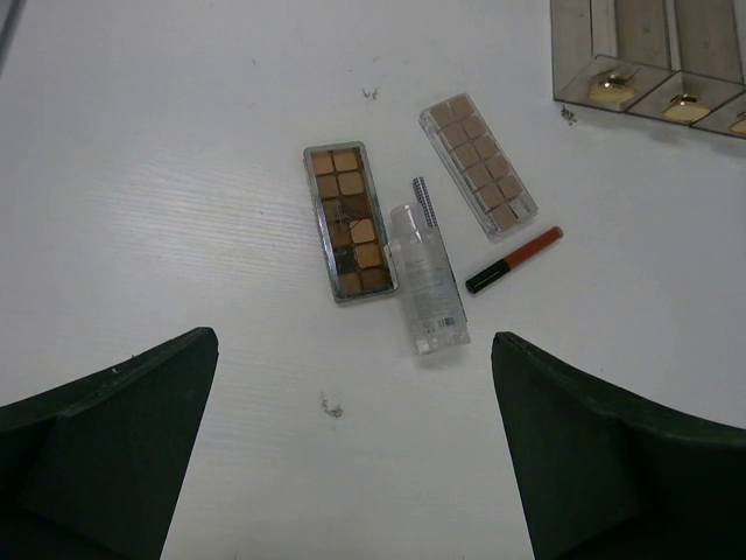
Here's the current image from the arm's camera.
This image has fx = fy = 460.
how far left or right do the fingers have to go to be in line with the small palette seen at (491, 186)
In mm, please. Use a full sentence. For the fingers to line up with the small palette seen at (491, 186), the hand should shift 111 millimetres to the right.
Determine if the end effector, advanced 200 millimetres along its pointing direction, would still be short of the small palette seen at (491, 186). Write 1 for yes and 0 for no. 1
